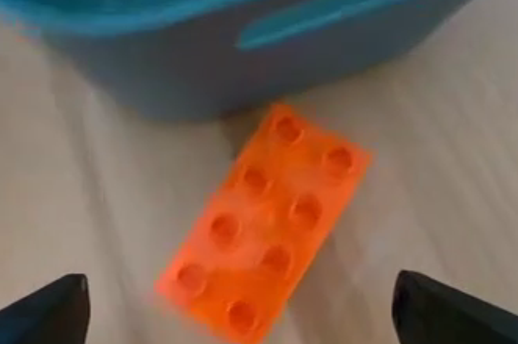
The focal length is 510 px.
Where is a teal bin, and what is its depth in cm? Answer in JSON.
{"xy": [199, 46], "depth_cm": 9.8}
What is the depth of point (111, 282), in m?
0.154
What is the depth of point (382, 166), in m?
0.155
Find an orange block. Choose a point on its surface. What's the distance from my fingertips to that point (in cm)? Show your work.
Where the fingertips would meet: pixel (242, 304), depth ~ 11.0 cm
Orange block: pixel (233, 272), depth ~ 13.8 cm
Forward = object depth - fingertip depth = 13.8 - 11.0 = 2.8 cm
Right of the fingertips ~ 0.0 cm
Down from the fingertips ~ -0.4 cm
Distance = sqrt(forward**2 + right**2 + down**2) = sqrt(2.8**2 + 0.0**2 + (-0.4)**2) = 2.8 cm
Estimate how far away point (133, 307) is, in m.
0.152
